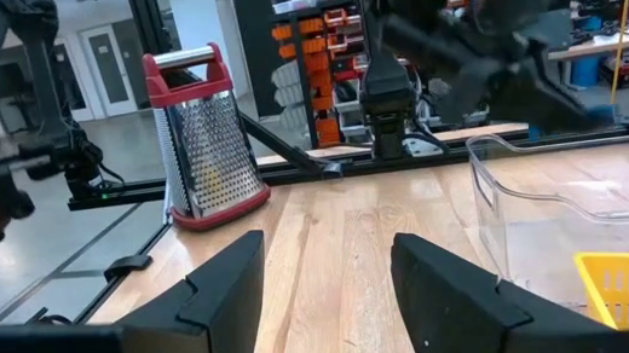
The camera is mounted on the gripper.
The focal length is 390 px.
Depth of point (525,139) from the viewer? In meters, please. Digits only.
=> 0.660
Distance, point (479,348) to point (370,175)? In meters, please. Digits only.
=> 0.612
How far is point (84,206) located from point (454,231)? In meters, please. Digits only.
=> 0.699
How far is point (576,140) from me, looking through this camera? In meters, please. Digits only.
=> 0.634
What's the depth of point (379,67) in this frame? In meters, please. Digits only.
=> 0.606
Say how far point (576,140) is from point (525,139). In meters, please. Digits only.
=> 0.069
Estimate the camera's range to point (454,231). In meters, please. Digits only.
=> 0.470
